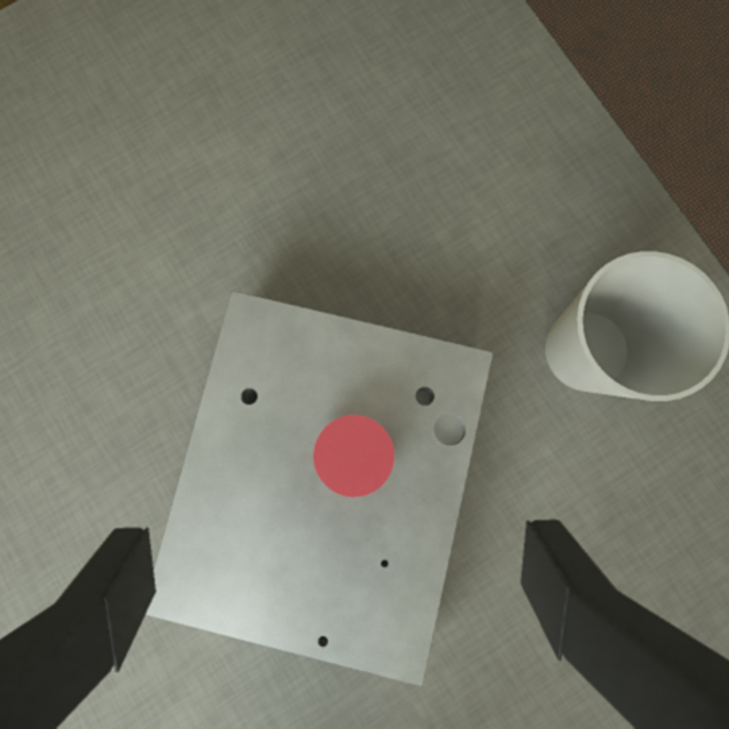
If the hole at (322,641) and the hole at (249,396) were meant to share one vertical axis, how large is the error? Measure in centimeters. 15.4
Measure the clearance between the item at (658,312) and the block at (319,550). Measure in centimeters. 4.6
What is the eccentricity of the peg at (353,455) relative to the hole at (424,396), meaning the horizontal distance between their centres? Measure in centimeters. 5.8
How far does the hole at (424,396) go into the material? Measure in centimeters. 2.3
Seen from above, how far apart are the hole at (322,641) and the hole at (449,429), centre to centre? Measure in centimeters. 14.8
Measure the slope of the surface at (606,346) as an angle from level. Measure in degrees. 0
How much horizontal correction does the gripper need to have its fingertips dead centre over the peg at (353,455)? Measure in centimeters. 2.3
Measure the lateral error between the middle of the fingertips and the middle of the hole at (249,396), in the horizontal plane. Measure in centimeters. 8.6
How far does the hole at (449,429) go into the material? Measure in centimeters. 0.8
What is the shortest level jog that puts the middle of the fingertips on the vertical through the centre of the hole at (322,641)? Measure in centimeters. 8.9
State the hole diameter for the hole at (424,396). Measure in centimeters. 1.2
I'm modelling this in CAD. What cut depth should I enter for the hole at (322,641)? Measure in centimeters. 1.2
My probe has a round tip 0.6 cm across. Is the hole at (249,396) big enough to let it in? Yep
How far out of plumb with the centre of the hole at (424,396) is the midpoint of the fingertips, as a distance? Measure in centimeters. 7.6
